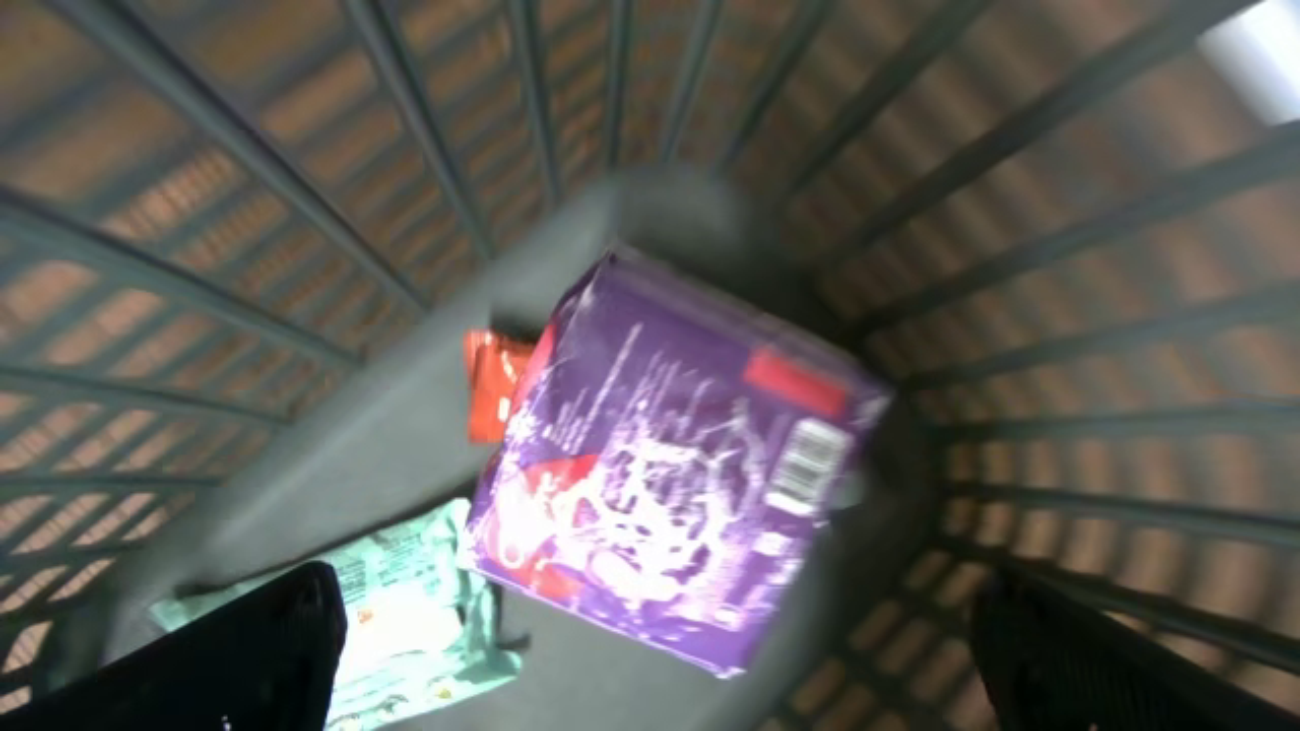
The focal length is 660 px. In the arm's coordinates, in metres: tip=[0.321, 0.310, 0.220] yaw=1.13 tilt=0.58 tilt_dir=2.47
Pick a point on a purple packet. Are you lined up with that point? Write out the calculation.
Purple packet: at (697, 417)
Going straight down, the gripper lands at: (592, 506)
Error right in the image ≈ 0.035 m
Error up in the image ≈ 0.031 m
Image right, in the arm's axes = (cos(yaw), sin(yaw)) = (cos(1.13), sin(1.13)) = (0.427, 0.904)
Image up, in the arm's axes = (-sin(yaw), cos(yaw)) = (-0.904, 0.427)
Move = error right × image right + error up × image up = 0.035 × (0.427, 0.904) + 0.031 × (-0.904, 0.427) = (-0.013, 0.045) m
New position = tip + move = (0.321, 0.310) + (-0.013, 0.045) = (0.308, 0.355) m
Distance to move = √((-0.013)² + 0.045²) = 0.047 m
Lined up (within 0.02 m)? 0.047 ≥ 0.02, so no
